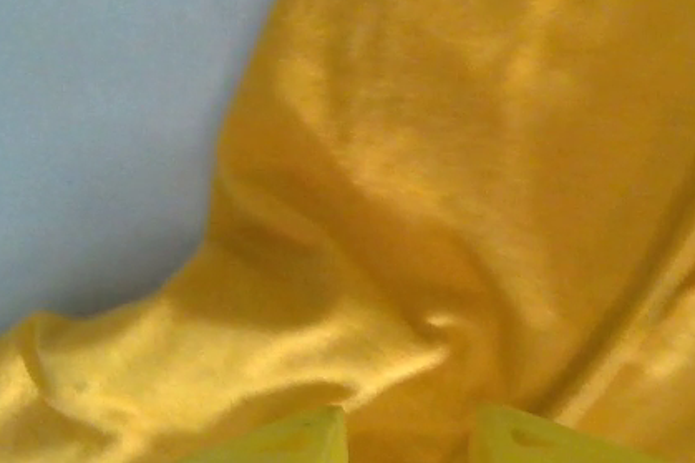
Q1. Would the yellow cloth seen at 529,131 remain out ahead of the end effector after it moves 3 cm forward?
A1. Yes

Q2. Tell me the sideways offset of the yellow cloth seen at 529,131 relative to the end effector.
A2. 2.9 cm right

